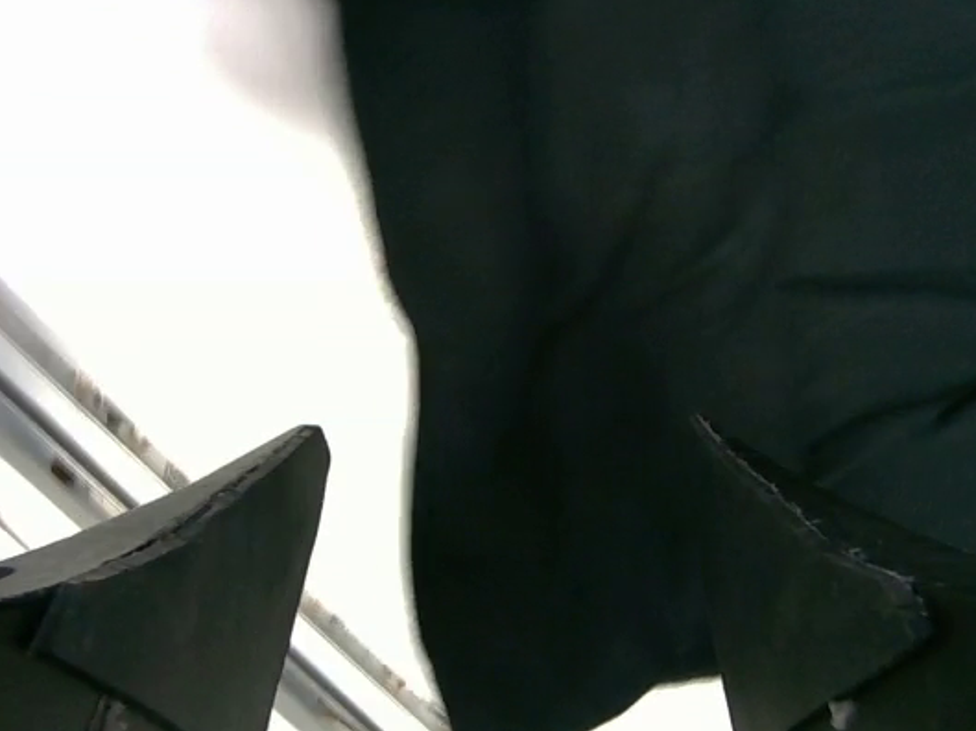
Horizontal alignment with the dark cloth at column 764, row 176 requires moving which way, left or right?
Right
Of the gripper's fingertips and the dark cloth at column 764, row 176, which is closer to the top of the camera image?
The dark cloth at column 764, row 176
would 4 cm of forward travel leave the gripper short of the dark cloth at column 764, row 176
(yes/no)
Yes
